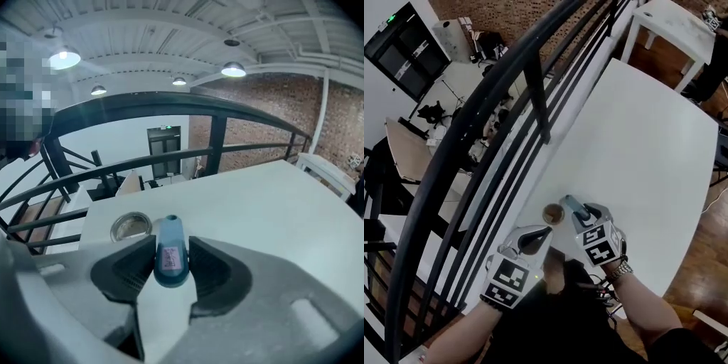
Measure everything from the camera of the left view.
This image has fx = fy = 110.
What's the depth to the spot at pixel x=133, y=122 (metres)? Return JSON.
=> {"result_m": 3.87}
what depth is the spot at pixel x=135, y=181 at
Measure in metres. Return JSON.
=> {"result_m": 4.29}
What is the depth value of the spot at pixel x=252, y=234 (metres)? Return JSON.
=> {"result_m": 0.15}
Compute the depth of the spot at pixel x=173, y=145 in camera coordinates. Measure in metres. Return JSON.
=> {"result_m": 5.23}
Please report the distance between the lens and the spot at pixel x=115, y=151. Measure in metres. Return JSON.
=> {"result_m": 4.02}
Which is nearer to us in this shot, the spot at pixel x=161, y=266 or the spot at pixel x=187, y=145? Return JSON.
=> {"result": "spot at pixel x=161, y=266"}
How far is the spot at pixel x=252, y=234 from the spot at pixel x=161, y=266 (metres)? Return JSON.
=> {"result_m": 0.15}
what is distance between the spot at pixel x=115, y=151 and the spot at pixel x=173, y=145
Measure in metres. Return JSON.
=> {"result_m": 2.73}
